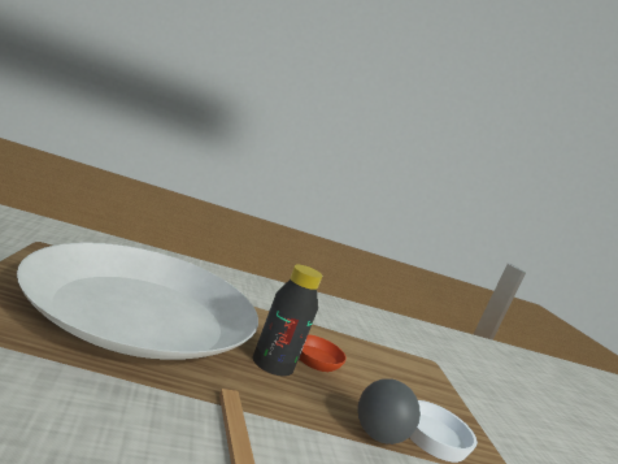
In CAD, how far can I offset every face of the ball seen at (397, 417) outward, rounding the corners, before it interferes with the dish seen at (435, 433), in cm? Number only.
0.9

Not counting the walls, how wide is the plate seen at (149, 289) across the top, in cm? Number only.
23.5

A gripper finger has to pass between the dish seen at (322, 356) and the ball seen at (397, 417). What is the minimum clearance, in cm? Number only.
6.9

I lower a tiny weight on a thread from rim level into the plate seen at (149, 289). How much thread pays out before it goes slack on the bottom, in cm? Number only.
2.7

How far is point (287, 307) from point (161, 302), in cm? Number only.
16.1

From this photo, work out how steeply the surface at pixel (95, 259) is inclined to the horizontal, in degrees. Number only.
38

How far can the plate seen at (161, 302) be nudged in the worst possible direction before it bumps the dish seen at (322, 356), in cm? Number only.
5.2

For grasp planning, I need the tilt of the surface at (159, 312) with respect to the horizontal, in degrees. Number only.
0

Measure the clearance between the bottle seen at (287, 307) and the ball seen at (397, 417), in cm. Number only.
7.8

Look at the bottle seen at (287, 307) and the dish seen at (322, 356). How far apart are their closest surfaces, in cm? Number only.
1.0

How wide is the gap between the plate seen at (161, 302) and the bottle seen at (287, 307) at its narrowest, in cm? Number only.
0.6

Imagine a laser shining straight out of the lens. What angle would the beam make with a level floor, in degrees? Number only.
11

